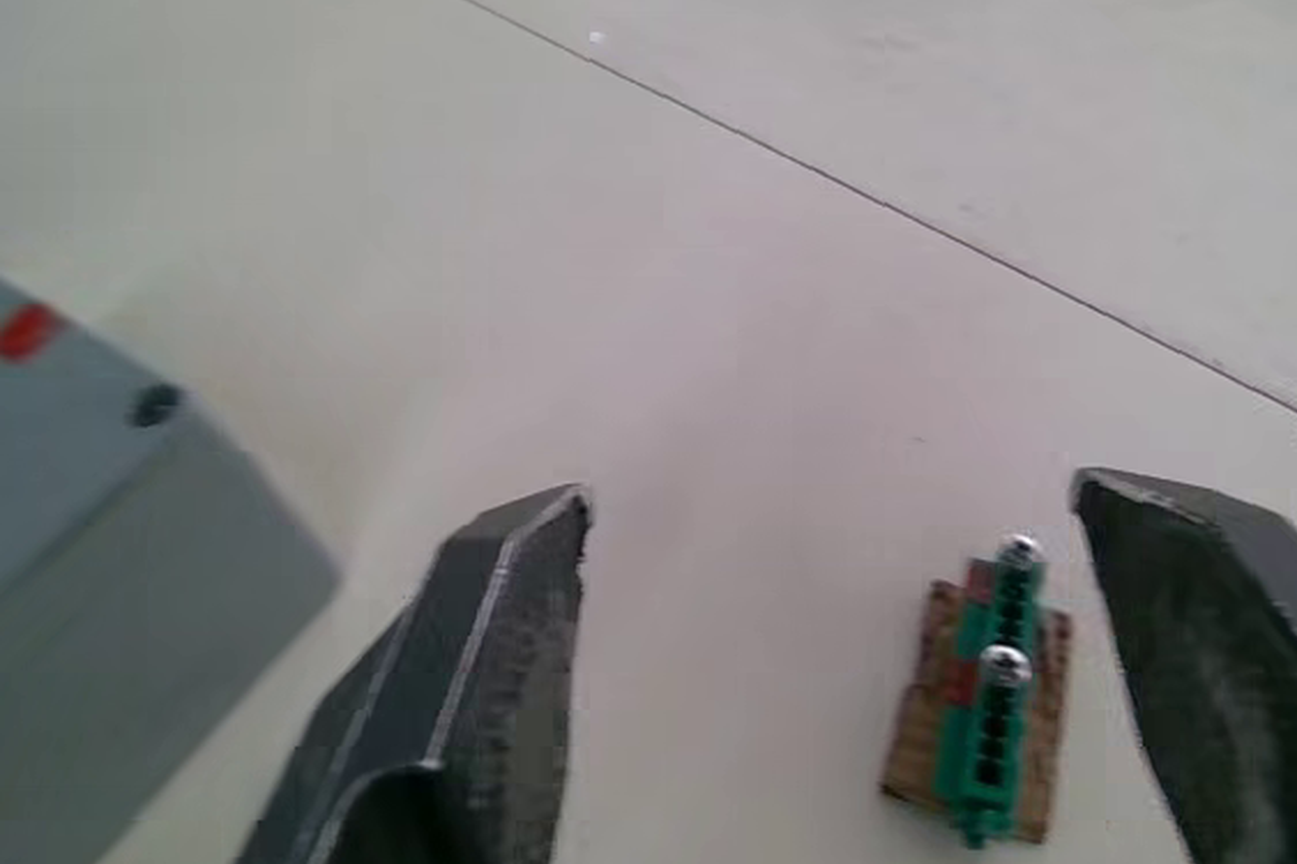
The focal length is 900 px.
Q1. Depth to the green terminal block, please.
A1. around 148 millimeters

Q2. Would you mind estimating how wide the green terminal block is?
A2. around 14 millimeters

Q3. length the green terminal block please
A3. around 55 millimeters

